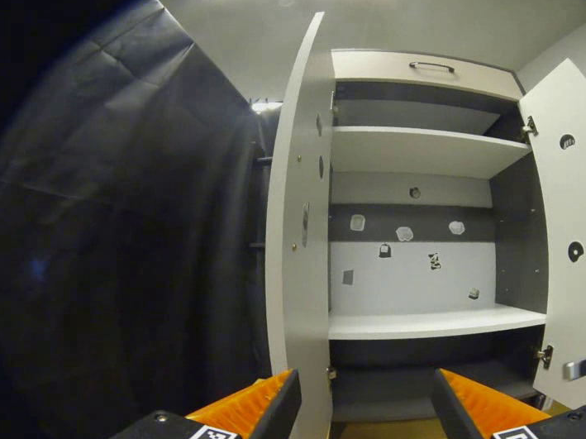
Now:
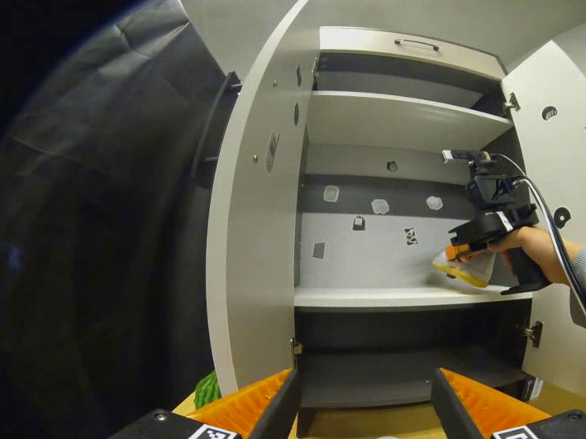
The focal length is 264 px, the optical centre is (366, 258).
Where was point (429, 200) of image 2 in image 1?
[451, 225]
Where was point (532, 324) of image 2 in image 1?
[544, 347]
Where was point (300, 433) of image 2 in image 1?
out of view
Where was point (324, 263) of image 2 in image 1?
[354, 290]
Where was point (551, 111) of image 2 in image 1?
[569, 139]
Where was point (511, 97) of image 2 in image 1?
[529, 120]
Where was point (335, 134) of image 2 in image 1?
[358, 164]
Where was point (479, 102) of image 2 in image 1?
[497, 123]
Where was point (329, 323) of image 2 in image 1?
[360, 348]
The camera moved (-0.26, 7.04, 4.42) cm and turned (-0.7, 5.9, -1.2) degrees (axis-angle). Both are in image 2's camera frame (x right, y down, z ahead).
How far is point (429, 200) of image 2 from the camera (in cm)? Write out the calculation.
Match in image 1: (451, 225)
Lens distortion: too large to triangulate
Depth ≈ 71.3 cm
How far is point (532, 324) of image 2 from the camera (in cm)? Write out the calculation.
Match in image 1: (544, 347)
Lens distortion: too large to triangulate
Depth ≈ 43.5 cm
